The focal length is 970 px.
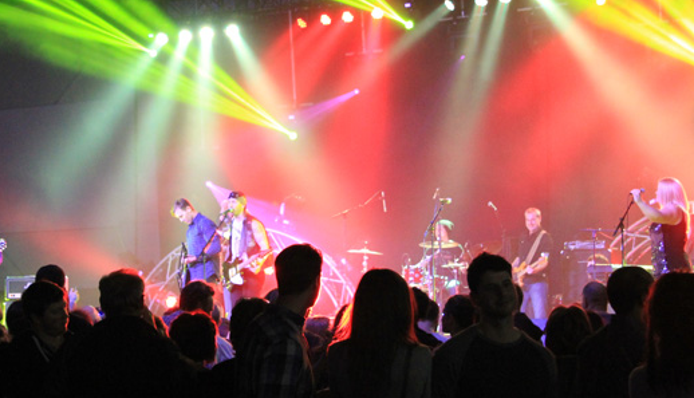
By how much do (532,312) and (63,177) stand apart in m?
8.49

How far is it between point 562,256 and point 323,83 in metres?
4.61

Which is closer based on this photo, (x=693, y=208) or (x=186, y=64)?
(x=693, y=208)

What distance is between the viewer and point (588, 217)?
1414 centimetres

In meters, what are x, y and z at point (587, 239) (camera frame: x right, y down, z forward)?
(3.42, 0.57, 14.02)

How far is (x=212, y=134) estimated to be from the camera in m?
16.0

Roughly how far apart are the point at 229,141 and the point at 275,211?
141cm

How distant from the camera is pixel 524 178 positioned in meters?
14.5

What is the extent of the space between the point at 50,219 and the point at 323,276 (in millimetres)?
5129

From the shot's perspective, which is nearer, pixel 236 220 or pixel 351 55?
pixel 236 220

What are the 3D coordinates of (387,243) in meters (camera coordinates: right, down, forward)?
(0.64, 0.69, 15.24)

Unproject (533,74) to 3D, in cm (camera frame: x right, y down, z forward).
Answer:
(275, -184, 1438)

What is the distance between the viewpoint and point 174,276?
15.5 metres

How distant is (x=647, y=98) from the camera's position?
551 inches

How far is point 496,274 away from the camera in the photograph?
12.2 feet

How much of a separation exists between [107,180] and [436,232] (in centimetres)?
590

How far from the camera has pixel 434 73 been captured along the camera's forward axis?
14923mm

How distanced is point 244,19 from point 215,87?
58.4 inches

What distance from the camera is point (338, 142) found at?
15.5 meters

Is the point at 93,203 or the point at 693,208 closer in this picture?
the point at 693,208

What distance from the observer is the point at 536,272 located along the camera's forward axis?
12.6 meters
